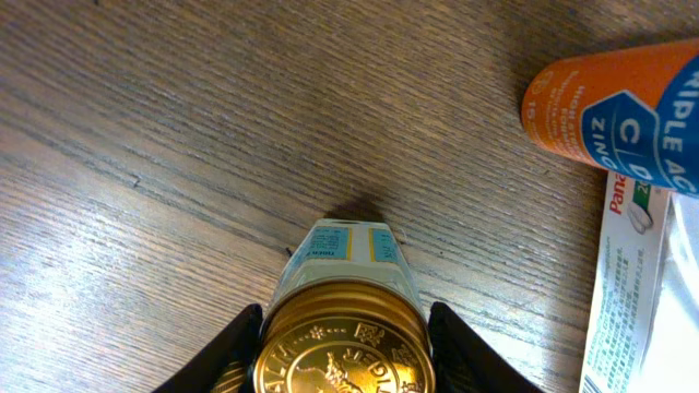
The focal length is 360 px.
[request] closer one? pixel <356, 34> / pixel <248, 270>
A) pixel <356, 34> B) pixel <248, 270>
[reply] A) pixel <356, 34>
[request] ok so pixel <380, 199> and pixel <332, 377>, which one is further away from the camera in this shot
A) pixel <380, 199> B) pixel <332, 377>
[reply] A) pixel <380, 199>
[request] How far is pixel <356, 34> away from pixel <436, 191>?
A) 54 mm B) 103 mm
[reply] A) 54 mm
